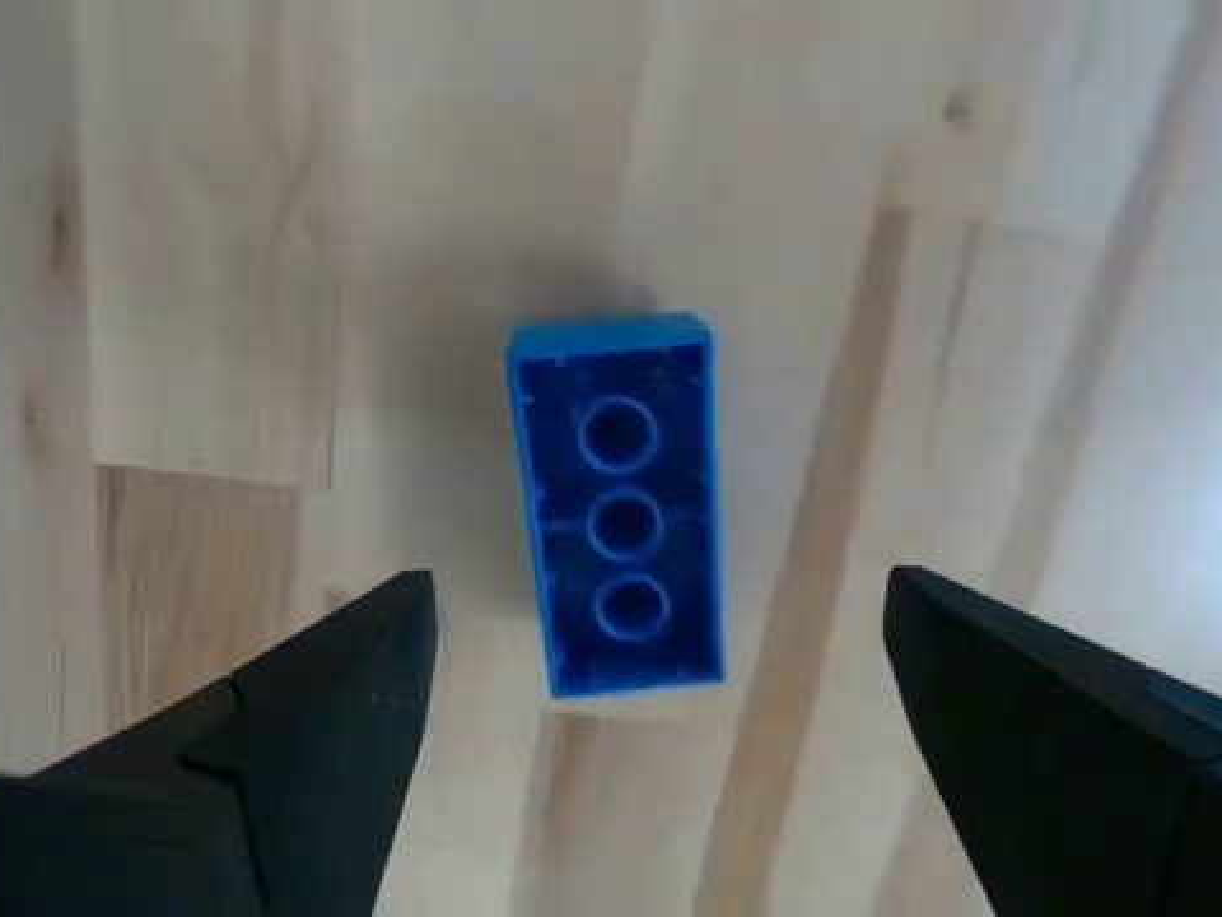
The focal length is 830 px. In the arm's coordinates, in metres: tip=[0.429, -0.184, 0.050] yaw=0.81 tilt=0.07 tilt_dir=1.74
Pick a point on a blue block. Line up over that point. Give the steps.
Blue block: pixel (607, 378)
Going straight down, the gripper lands at: (644, 513)
Error right in the picture: about -0.007 m
Error up in the picture: about 0.023 m
Picture right, in the arm's axes = (cos(yaw), sin(yaw)) = (cos(0.81), sin(0.81)) = (0.689, 0.724)
Picture up, in the arm's axes = (-sin(yaw), cos(yaw)) = (-0.724, 0.689)
Move = error right * picture right + error up * picture up = -0.007 * (0.689, 0.724) + 0.023 * (-0.724, 0.689) = (-0.021, 0.011) m
Goal = tip + move = (0.429, -0.184) + (-0.021, 0.011) = (0.408, -0.173) m
Distance to move = sqrt((-0.021)^2 + 0.011^2) = 0.024 m
Lined up before moving (within 0.02 m)? 0.024 >= 0.02, so no
